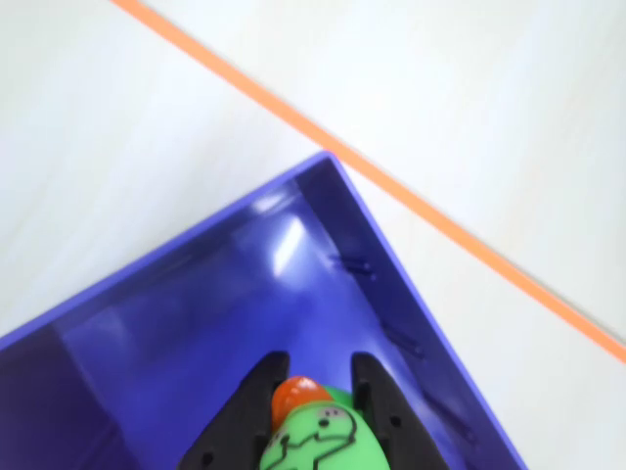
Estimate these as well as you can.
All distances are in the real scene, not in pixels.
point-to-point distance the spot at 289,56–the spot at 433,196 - 4.9 inches.
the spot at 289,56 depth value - 8.4 inches.
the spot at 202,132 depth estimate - 7.7 inches.
